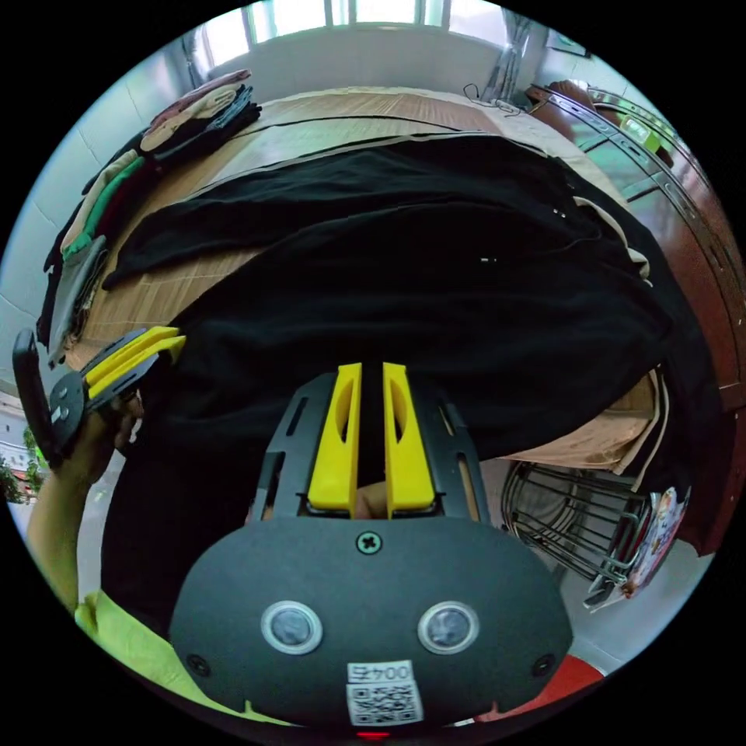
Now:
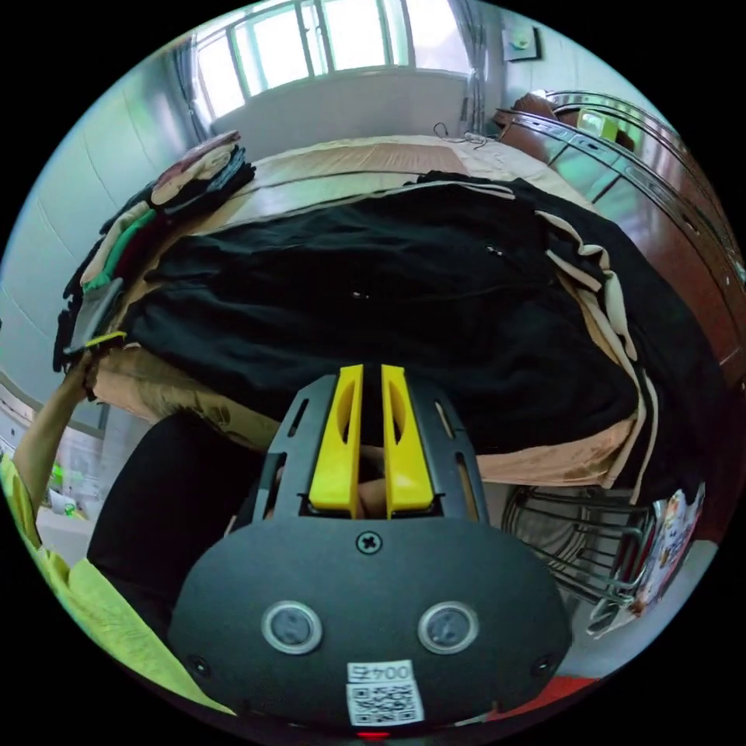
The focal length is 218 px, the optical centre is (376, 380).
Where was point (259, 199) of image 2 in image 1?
[267, 141]
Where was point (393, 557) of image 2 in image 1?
on the gripper
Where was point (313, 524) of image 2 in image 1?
on the gripper
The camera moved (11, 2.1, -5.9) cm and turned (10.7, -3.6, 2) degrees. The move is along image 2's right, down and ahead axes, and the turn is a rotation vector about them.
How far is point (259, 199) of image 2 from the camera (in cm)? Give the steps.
In image 1: (267, 141)
Lens distortion: too large to triangulate
Depth by eye ≈ 67.3 cm
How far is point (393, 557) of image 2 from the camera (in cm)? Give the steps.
In image 1: it moves with the camera, so can't triangulate
Depth by eye ≈ 4.3 cm
